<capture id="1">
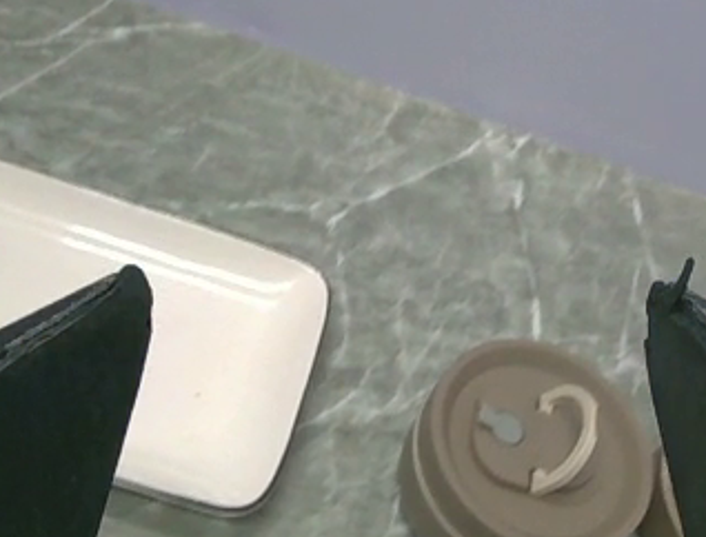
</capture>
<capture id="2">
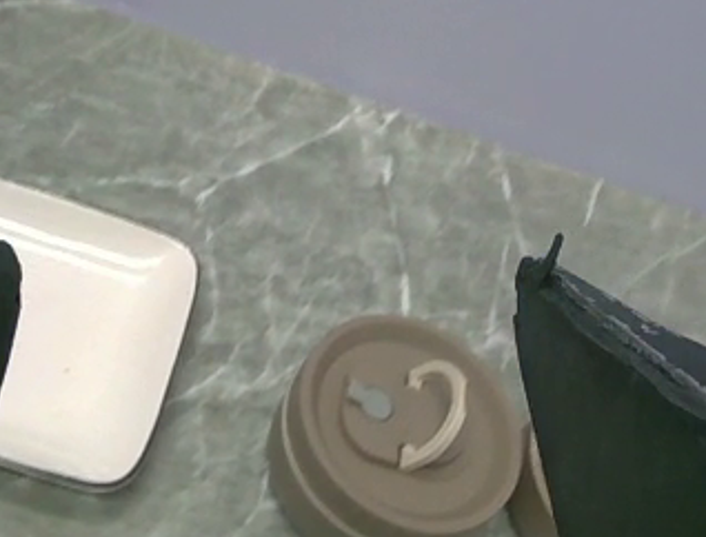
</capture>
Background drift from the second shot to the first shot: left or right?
right
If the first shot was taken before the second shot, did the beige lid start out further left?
no
